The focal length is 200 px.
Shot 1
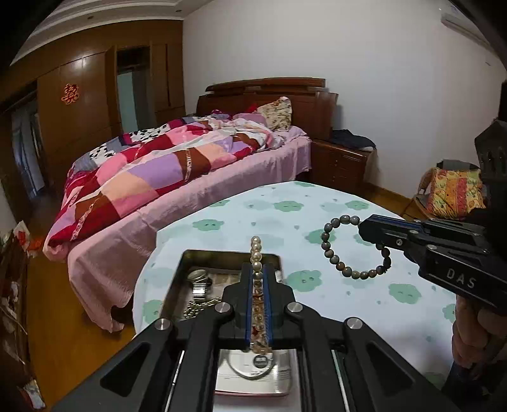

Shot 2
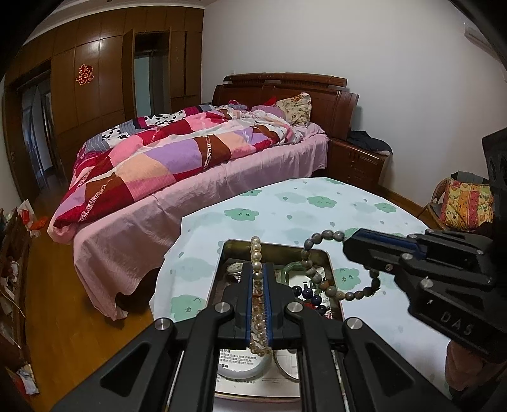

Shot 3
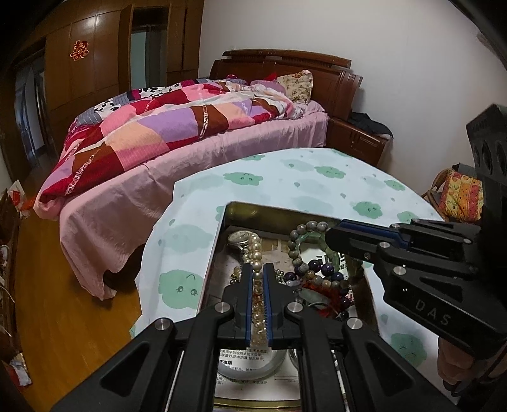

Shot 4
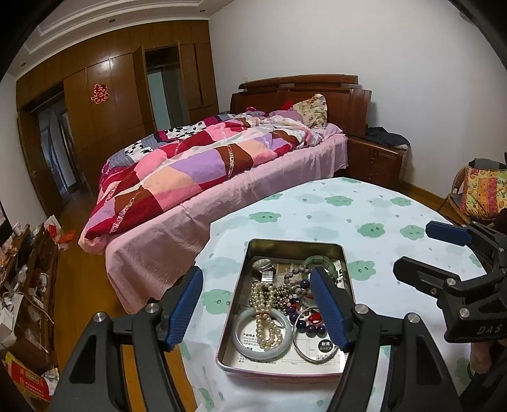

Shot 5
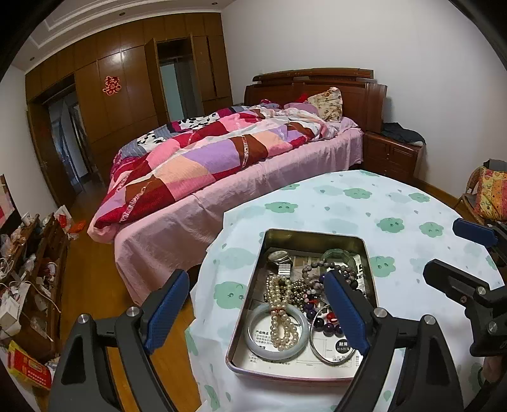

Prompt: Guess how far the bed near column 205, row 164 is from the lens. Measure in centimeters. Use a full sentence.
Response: The distance between the lens and the bed near column 205, row 164 is 85.3 centimeters.

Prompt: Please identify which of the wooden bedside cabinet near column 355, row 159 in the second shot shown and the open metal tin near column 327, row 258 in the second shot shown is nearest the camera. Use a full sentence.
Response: In the depth comparison of the wooden bedside cabinet near column 355, row 159 in the second shot shown and the open metal tin near column 327, row 258 in the second shot shown, the closer one is the open metal tin.

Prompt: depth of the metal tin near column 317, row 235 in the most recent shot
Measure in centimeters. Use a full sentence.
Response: The camera sees the metal tin near column 317, row 235 in the most recent shot at a depth of 27.6 centimeters.

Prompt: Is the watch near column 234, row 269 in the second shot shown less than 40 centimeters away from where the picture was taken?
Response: Yes

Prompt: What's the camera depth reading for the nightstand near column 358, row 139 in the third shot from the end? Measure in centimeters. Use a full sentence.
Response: The distance from the camera to the nightstand near column 358, row 139 in the third shot from the end is 137.1 centimeters.

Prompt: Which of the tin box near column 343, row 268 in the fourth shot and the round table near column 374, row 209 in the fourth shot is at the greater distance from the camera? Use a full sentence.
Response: Of the two, the tin box near column 343, row 268 in the fourth shot and the round table near column 374, row 209 in the fourth shot, the farther is the round table.

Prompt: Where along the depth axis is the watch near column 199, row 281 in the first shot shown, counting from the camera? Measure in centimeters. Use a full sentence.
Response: In camera coordinates, the watch near column 199, row 281 in the first shot shown has a depth of 26.0 centimeters.

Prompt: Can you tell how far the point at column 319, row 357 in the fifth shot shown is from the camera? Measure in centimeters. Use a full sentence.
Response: The distance between the lens and the point at column 319, row 357 in the fifth shot shown is 16.7 centimeters.

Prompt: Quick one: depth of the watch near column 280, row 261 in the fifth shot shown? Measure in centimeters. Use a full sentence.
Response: Along the camera's viewing axis, the watch near column 280, row 261 in the fifth shot shown is 26.3 centimeters out.

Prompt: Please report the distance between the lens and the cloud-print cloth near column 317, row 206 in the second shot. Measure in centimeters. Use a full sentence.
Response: From the lens, the cloud-print cloth near column 317, row 206 in the second shot is about 42.9 centimeters away.

